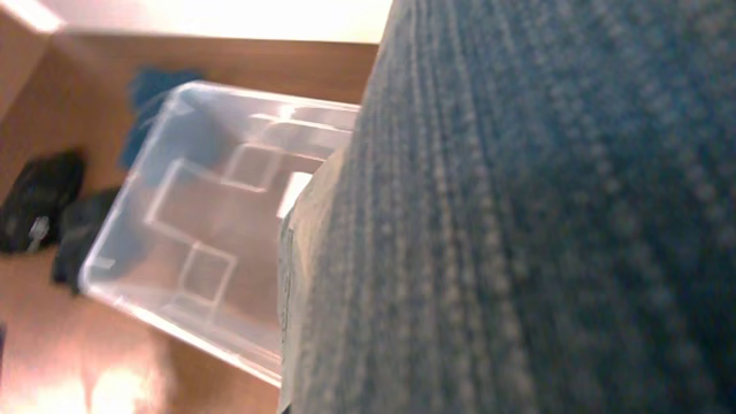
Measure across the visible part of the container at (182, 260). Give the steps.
Actual span ≈ 27.6 cm
Edge pixels: (178, 336), (248, 91)
Span in the image = sqrt((248 - 178)^2 + (336 - 91)^2) = 255 px
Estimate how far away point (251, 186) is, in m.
0.562
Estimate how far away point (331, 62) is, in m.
0.605
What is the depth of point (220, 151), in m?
0.547
